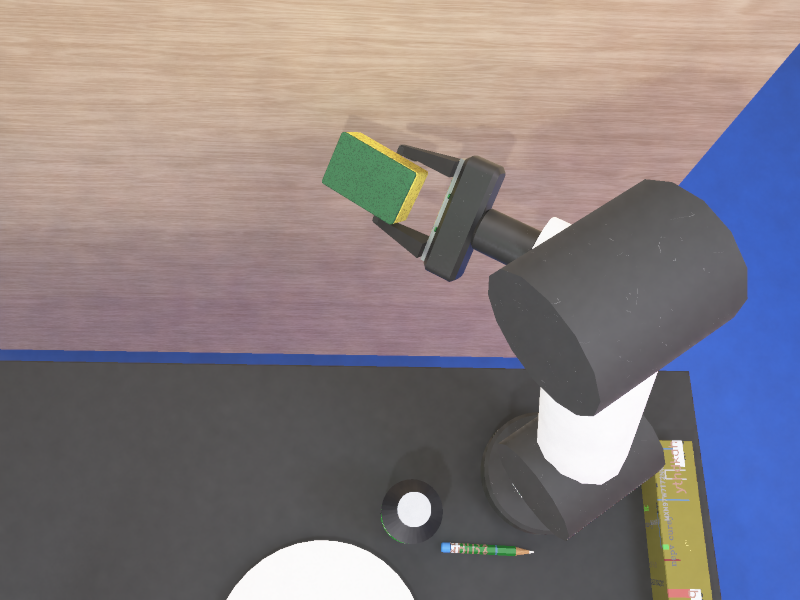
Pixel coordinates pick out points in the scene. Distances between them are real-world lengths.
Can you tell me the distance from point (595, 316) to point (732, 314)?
101 millimetres

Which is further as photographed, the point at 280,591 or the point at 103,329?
the point at 103,329

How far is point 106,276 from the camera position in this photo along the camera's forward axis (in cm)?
116.4

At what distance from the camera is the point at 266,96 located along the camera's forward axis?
0.686 metres

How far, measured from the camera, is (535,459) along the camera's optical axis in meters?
0.544

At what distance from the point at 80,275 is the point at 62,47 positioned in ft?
2.050

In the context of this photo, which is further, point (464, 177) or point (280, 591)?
point (280, 591)

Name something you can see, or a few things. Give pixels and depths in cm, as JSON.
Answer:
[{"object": "pencil", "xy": [482, 549], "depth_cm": 70.4}]

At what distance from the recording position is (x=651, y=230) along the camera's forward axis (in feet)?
1.147

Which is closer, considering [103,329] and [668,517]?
[668,517]

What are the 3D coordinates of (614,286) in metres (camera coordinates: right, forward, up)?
(0.109, 0.337, 0.007)

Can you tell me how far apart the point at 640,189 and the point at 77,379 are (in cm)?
65.5

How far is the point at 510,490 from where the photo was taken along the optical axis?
0.701 metres

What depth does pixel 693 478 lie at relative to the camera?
704 millimetres

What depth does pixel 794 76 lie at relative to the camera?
1.982 meters

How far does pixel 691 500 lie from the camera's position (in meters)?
0.696

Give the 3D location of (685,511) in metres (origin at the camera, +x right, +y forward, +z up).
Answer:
(0.298, 0.692, -0.221)

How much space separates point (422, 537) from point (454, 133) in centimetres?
43.0
